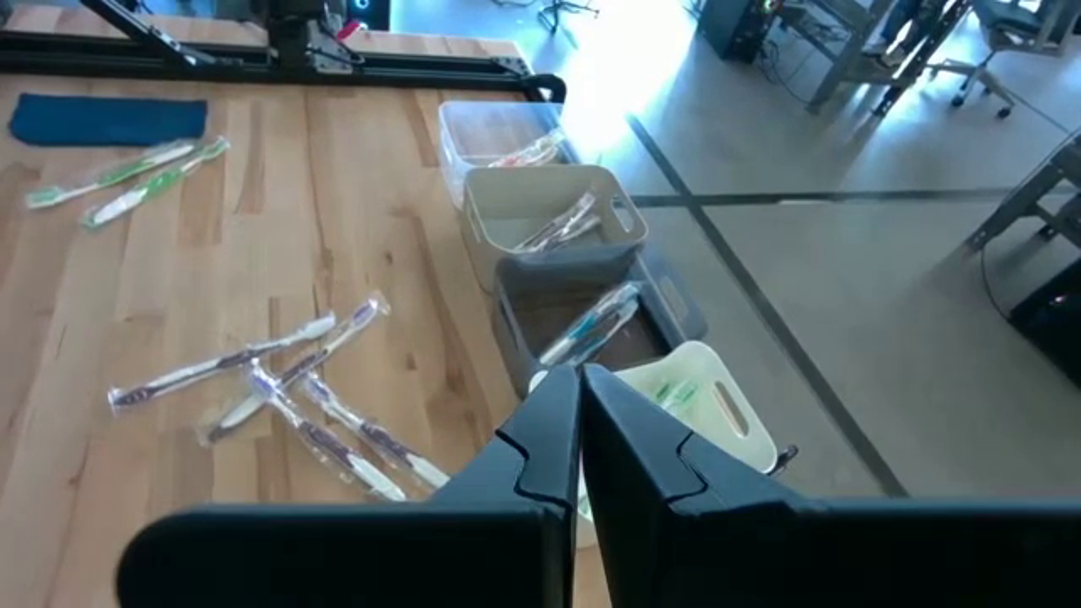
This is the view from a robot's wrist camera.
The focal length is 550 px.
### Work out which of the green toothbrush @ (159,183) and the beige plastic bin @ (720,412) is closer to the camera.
The beige plastic bin.

